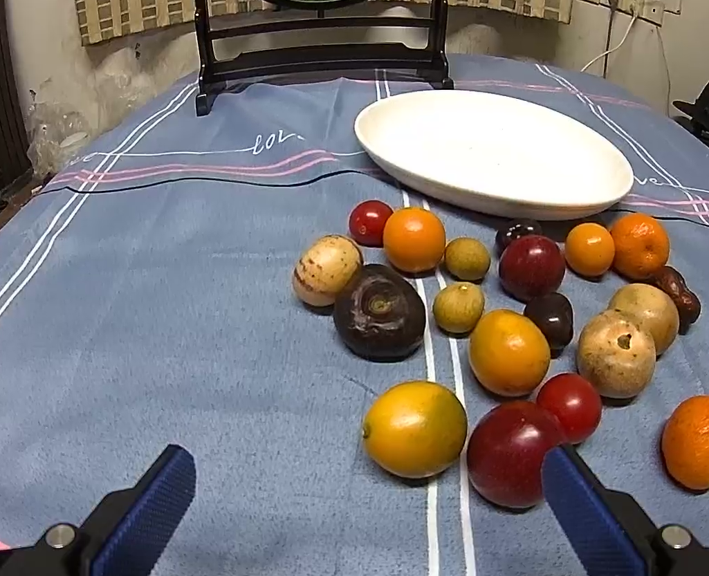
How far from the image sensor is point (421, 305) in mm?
213

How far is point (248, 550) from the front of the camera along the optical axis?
13.3 centimetres

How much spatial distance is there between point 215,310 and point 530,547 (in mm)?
201

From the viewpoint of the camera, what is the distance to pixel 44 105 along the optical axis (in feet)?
3.72

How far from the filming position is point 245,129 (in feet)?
1.46

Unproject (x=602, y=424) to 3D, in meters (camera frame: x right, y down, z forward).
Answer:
(0.118, 0.063, 0.171)

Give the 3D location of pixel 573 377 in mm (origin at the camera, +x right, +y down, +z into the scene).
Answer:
(95, 38, 165)

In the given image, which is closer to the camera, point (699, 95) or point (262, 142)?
point (262, 142)

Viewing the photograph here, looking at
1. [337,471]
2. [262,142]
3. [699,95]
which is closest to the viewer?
[337,471]

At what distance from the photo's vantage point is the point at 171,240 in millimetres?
289

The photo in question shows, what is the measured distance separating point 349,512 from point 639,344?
157mm

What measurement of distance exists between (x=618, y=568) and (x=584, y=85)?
0.77m

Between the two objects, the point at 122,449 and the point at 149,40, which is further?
the point at 149,40

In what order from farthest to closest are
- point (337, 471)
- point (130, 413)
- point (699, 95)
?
point (699, 95)
point (130, 413)
point (337, 471)

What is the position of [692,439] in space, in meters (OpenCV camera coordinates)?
(0.147, 0.062, 0.133)

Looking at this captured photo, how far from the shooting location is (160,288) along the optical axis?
0.25 meters

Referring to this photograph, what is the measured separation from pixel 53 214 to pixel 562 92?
2.252 ft

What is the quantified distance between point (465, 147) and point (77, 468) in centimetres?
39.9

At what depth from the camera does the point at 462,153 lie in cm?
37.8

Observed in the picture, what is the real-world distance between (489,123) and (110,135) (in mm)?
450

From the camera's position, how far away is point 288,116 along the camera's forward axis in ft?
1.52

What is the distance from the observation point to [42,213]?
0.32m
